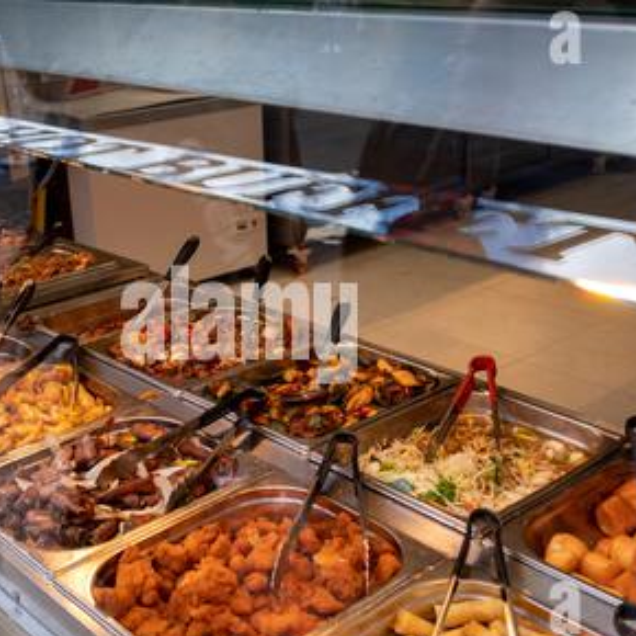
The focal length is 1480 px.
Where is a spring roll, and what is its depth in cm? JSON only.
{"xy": [472, 610], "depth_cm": 133.4}
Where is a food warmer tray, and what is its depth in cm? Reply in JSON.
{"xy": [224, 509], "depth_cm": 153.2}
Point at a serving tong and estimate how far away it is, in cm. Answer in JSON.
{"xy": [169, 439], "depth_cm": 162.8}
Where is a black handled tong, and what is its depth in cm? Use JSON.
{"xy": [314, 498], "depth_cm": 151.2}
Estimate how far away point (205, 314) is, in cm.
201.5
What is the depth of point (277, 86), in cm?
143.1
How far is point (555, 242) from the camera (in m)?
1.133
